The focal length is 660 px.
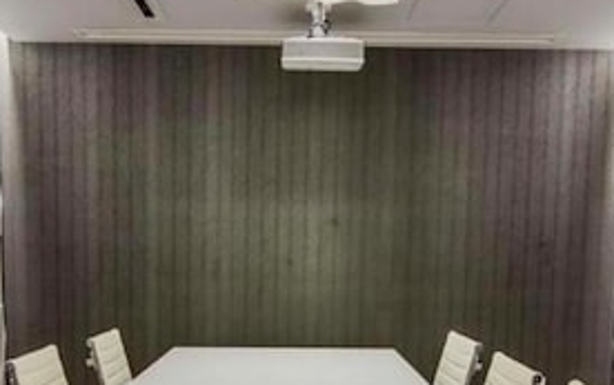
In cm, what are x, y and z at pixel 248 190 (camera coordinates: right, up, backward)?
(-39, 1, -432)

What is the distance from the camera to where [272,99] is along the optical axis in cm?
431

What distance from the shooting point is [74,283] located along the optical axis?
4341 mm

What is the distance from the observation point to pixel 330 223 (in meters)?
4.34

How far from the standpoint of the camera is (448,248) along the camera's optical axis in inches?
171

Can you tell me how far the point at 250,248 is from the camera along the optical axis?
433 cm

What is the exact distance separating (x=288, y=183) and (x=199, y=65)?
0.96 m

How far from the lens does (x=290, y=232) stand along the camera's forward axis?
14.2 ft

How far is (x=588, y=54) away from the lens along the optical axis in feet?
14.4

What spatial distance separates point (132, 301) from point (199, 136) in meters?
1.17

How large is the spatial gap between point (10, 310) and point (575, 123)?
392cm

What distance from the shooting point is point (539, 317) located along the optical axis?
4354mm

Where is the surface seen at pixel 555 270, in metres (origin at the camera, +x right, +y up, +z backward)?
(1.63, -0.52, -4.35)

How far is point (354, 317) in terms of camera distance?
434cm

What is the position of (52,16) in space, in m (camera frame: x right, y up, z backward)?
(-1.46, 1.01, -3.80)

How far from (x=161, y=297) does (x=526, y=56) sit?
9.43 ft

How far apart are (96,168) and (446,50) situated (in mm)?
2419

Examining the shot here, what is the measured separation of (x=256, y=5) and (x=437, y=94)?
142 centimetres
